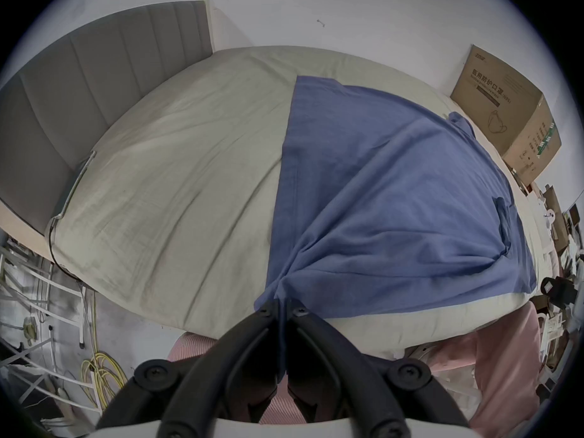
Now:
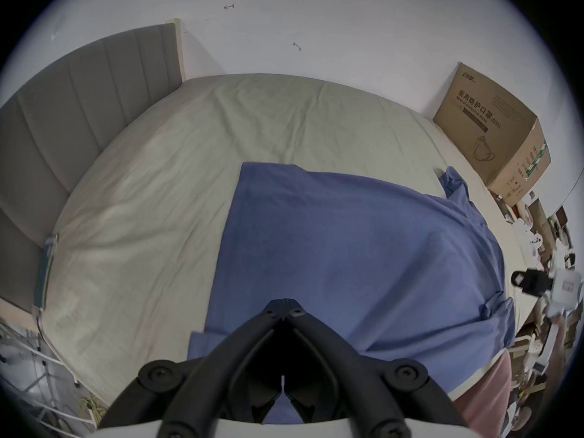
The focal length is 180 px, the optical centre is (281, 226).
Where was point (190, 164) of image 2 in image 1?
[243, 88]
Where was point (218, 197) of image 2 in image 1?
[273, 101]
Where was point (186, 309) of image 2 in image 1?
[248, 160]
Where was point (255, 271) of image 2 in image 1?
[313, 138]
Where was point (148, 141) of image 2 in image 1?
[195, 81]
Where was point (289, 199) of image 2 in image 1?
[333, 106]
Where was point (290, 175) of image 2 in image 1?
[330, 96]
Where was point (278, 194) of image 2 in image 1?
[324, 103]
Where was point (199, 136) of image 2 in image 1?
[246, 75]
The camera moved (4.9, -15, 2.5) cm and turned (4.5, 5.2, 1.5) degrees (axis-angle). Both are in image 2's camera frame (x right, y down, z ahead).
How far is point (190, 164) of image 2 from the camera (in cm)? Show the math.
Match in image 1: (243, 88)
Lens distortion: too large to triangulate
Depth by eye: about 28.3 cm
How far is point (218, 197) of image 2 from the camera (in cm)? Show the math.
Match in image 1: (273, 101)
Lens distortion: too large to triangulate
Depth by eye: about 24.9 cm
